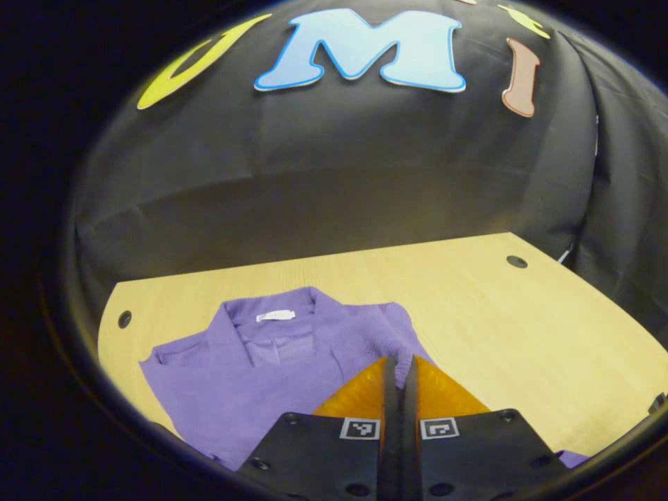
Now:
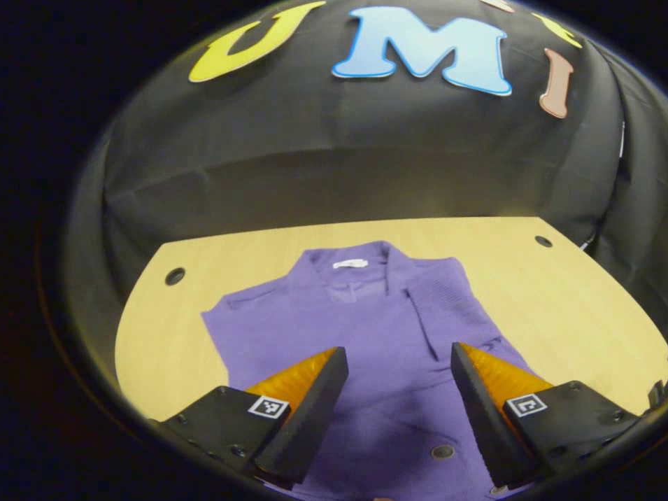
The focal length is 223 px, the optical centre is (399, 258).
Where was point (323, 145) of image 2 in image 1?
[248, 172]
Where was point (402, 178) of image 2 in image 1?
[340, 202]
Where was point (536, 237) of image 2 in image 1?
[507, 257]
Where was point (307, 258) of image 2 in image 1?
[225, 311]
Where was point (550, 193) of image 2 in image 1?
[520, 204]
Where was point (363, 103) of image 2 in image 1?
[288, 119]
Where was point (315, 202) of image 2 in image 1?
[249, 237]
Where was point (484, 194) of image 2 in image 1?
[442, 212]
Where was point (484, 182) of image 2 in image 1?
[441, 199]
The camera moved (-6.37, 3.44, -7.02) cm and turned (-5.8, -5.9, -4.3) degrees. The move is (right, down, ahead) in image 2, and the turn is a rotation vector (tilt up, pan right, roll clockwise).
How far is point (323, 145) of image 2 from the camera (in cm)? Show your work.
In image 1: (248, 172)
Lens distortion: too large to triangulate
Depth by eye ≈ 36.6 cm
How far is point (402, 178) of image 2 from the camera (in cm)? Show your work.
In image 1: (340, 202)
Lens distortion: too large to triangulate
Depth by eye ≈ 45.0 cm
